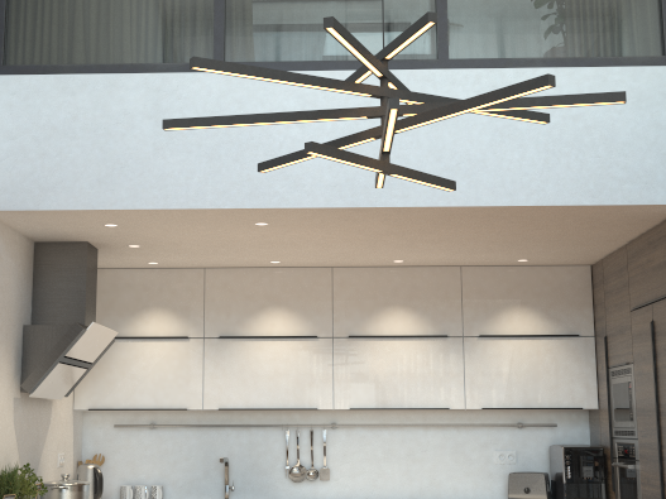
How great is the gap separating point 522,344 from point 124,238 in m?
2.77

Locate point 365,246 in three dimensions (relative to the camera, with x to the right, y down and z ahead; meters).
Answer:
(0.19, -0.02, 6.72)

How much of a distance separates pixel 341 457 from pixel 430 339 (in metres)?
1.03

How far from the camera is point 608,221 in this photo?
5.94 m

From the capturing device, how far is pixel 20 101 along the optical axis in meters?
5.57

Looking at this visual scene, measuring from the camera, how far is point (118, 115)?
5560mm

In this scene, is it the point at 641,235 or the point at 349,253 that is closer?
the point at 641,235

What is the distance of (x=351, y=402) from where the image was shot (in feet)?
24.3

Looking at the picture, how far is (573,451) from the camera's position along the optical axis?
721cm

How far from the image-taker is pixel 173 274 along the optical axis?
24.7 ft

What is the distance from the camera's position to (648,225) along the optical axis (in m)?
6.06

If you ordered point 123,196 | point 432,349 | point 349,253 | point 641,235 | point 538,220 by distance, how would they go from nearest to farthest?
point 123,196 → point 538,220 → point 641,235 → point 349,253 → point 432,349

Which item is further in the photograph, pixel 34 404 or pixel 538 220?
pixel 34 404

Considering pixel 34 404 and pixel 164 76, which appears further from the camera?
pixel 34 404

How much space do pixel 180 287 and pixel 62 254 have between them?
1241mm

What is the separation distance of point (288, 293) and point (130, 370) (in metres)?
1.17

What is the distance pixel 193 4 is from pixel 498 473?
384 cm

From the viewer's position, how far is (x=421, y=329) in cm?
748

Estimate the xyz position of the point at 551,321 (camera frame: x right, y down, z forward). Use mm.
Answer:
(1441, 473, 7485)

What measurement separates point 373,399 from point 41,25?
3265 millimetres

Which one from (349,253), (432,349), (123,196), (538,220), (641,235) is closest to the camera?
(123,196)

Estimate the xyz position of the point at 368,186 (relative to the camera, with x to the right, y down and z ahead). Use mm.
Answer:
(172, -311, 5501)

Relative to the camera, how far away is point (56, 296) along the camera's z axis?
639 cm
